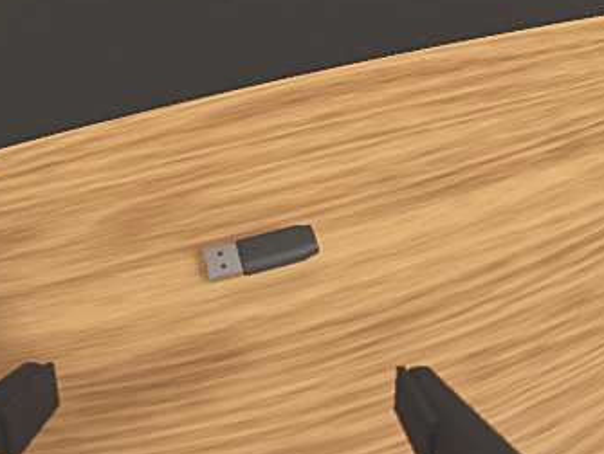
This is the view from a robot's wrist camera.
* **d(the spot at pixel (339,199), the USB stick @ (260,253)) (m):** 0.041
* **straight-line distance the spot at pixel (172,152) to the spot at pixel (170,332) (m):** 0.081
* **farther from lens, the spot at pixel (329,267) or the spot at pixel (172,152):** spot at pixel (172,152)
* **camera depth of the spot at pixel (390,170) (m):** 0.216
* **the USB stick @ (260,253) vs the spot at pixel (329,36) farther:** spot at pixel (329,36)
